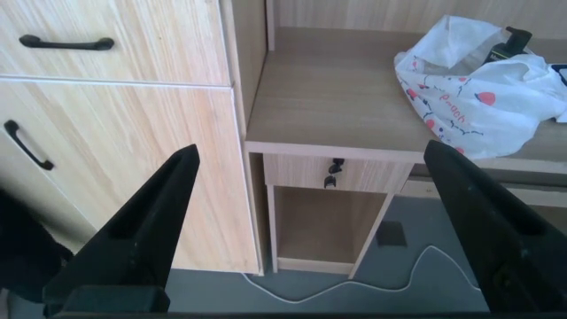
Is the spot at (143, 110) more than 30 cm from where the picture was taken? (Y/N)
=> Y
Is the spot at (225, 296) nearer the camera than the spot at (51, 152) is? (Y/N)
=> N
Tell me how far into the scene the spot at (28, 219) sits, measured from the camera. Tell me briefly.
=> 75.1 cm from the camera.
